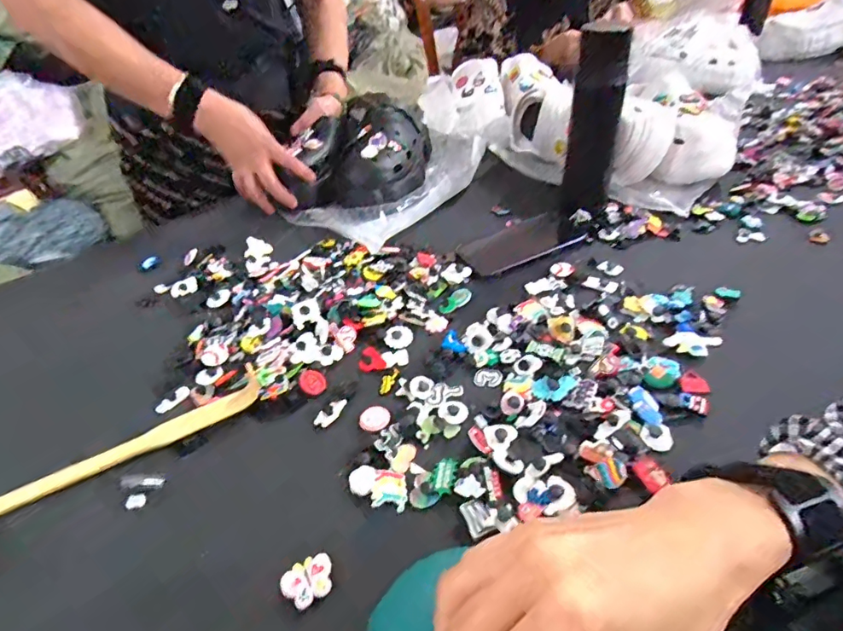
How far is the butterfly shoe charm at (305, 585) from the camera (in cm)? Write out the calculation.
Opposite edges: (281, 594), (331, 560)
Physical size ~ 4.3 cm
Apparent size = sqrt((331 - 281)**2 + (594 - 560)**2) = 60 px
Focal length ~ 490 px
Depth = focal length * physical size / apparent size = 490 * 4.3 / 60 = 35.1 cm
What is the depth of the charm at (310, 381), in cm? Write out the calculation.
Opposite edges: (297, 382), (327, 383)
Physical size ~ 2.9 cm
Apparent size = sqrt((327 - 297)**2 + (383 - 382)**2) = 30 px
Depth = focal length * physical size / apparent size = 490 * 2.9 / 30 = 47.4 cm
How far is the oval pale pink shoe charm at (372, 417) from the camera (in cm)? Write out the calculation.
Opposite edges: (358, 419), (391, 419)
Physical size ~ 2.9 cm
Apparent size = 391 - 358 = 33 px
Depth = focal length * physical size / apparent size = 490 * 2.9 / 33 = 43.1 cm
